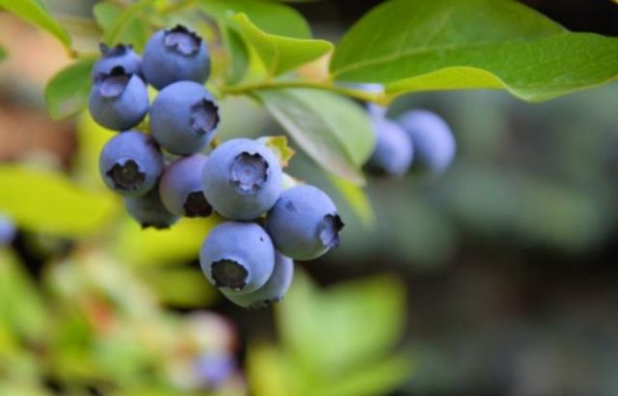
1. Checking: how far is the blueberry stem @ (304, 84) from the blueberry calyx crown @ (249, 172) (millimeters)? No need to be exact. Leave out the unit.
46
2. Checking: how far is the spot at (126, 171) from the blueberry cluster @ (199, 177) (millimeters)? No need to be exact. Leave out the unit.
14
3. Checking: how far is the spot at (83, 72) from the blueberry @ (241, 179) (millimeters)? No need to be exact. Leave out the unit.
61
